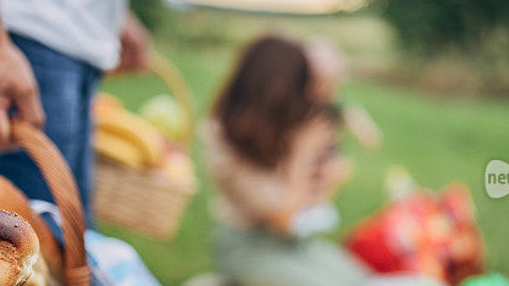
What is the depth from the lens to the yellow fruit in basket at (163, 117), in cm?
338.1
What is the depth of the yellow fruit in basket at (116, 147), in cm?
260.0
